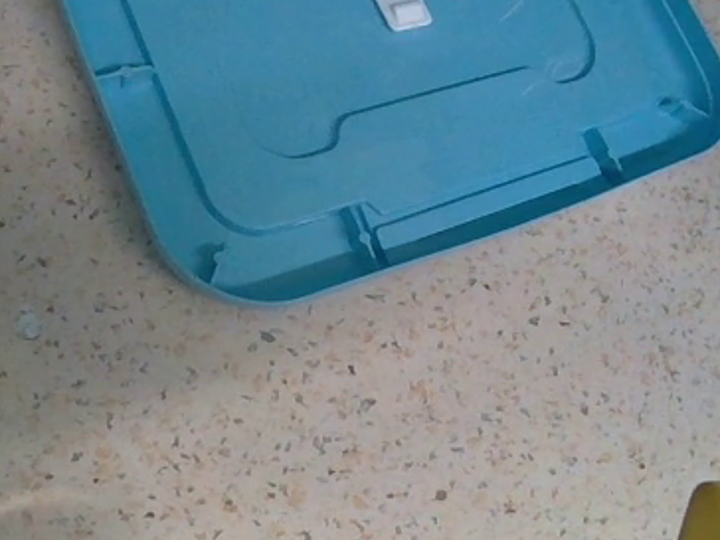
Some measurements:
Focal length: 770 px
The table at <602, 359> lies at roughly 28.5 cm from the camera.
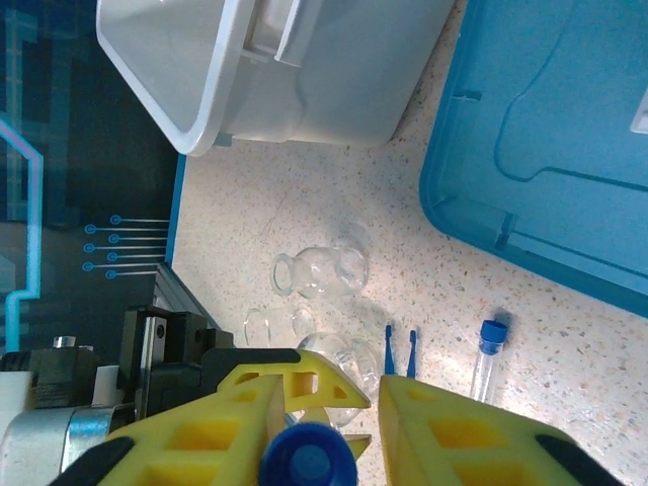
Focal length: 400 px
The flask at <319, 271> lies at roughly 33.0 cm from the camera.
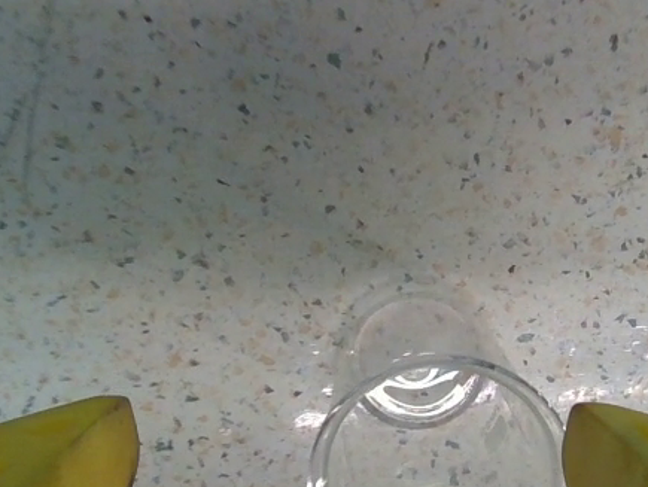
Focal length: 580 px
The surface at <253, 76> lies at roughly 15.5 cm from the camera.
